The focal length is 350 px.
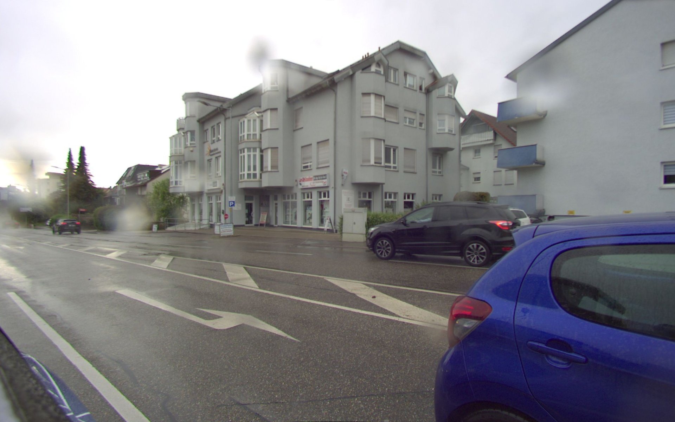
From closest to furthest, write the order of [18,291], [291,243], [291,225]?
1. [18,291]
2. [291,243]
3. [291,225]

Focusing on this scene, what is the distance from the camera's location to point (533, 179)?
19926 millimetres

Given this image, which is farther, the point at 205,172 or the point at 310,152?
the point at 205,172

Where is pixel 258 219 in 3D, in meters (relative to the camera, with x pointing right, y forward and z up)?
(-6.32, 29.99, -0.80)

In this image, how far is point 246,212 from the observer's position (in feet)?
97.0

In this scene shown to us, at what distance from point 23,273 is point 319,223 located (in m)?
16.3

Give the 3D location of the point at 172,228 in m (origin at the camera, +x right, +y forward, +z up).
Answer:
(-16.23, 35.54, -1.82)

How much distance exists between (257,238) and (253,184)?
24.2ft

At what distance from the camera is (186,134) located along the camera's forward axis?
110 feet

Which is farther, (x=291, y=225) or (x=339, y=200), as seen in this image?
(x=291, y=225)

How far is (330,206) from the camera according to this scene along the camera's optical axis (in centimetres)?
2249

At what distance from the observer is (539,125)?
776 inches

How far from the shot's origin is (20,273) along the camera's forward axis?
9719 mm

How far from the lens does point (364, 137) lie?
2219 cm

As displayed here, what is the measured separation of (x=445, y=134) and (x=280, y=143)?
1256 cm

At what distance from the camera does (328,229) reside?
2263cm

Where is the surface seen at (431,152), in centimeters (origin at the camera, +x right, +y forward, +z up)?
(787, 2772, 445)

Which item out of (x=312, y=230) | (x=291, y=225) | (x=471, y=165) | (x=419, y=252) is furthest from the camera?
(x=471, y=165)

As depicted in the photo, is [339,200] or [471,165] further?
[471,165]

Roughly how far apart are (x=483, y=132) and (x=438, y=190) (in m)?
16.3

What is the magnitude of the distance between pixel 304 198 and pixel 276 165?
10.4 feet

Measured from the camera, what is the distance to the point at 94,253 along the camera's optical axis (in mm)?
14830

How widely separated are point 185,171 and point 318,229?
16961mm
